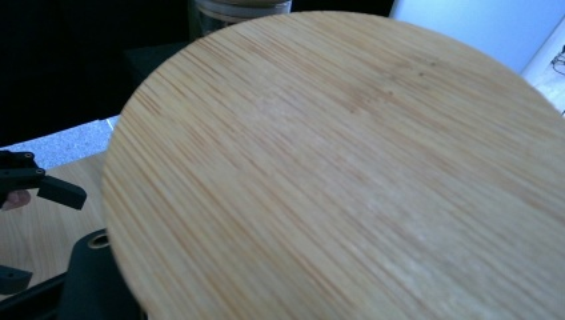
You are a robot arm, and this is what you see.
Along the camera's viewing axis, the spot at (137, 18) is 100.2 cm out.
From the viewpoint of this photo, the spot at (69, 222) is 34.4 cm away.
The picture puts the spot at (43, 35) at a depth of 86.9 cm.
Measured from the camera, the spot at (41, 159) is 115.0 cm away.
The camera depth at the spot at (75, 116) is 106.0 cm.
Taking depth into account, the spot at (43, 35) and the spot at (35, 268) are 88.2 cm apart.
